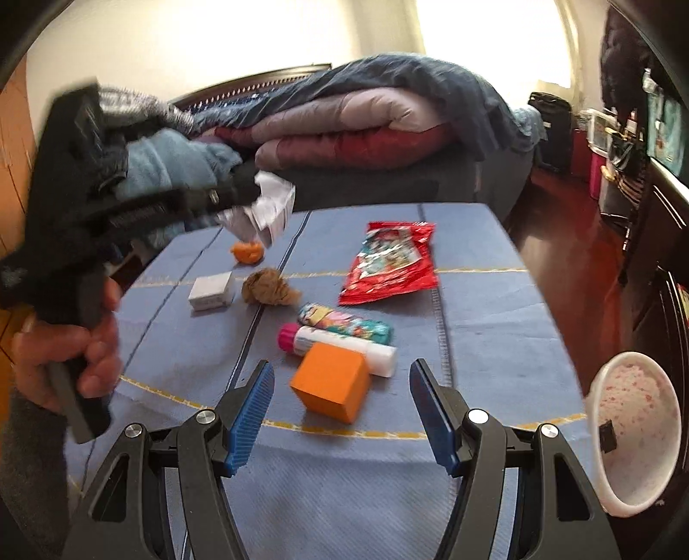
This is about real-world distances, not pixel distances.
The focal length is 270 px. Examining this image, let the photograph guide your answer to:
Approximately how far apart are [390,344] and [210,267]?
0.269 metres

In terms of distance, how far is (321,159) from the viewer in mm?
522

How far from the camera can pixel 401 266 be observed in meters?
0.245

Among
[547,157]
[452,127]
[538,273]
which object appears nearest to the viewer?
[452,127]

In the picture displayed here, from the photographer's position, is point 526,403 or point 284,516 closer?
point 284,516

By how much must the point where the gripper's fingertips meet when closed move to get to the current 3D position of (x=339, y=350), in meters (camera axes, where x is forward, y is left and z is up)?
(0.028, 0.002, 0.004)

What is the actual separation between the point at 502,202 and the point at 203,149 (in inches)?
38.66

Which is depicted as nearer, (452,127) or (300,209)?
(452,127)

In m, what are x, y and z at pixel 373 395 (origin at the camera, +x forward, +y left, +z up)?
(0.169, -0.022, -0.066)

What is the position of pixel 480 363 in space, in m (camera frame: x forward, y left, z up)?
(0.167, -0.101, -0.048)

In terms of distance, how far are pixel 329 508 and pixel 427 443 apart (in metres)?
0.071

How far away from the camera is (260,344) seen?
0.718ft

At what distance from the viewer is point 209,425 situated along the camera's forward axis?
0.220ft

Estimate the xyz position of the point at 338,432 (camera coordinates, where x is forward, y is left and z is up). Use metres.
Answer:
(0.153, 0.002, -0.087)

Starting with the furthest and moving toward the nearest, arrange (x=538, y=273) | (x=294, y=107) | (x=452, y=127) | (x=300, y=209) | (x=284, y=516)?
(x=538, y=273) → (x=300, y=209) → (x=294, y=107) → (x=452, y=127) → (x=284, y=516)

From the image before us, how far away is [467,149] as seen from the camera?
37.5cm

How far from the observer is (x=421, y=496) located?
11.3 centimetres

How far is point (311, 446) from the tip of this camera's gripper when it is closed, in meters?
0.065

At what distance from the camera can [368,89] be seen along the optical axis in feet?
1.228

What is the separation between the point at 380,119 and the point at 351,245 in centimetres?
26.3

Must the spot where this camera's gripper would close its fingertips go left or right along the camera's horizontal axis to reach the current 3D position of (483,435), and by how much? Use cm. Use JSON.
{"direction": "right", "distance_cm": 4.1}

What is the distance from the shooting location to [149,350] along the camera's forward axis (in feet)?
0.780

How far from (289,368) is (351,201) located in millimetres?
439

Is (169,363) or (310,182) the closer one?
(169,363)

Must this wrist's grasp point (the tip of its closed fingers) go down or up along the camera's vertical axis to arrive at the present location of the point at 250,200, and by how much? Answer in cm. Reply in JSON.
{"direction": "up", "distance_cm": 10.2}

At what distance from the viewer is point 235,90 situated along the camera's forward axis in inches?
62.14

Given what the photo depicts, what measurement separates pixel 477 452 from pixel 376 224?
0.862 ft
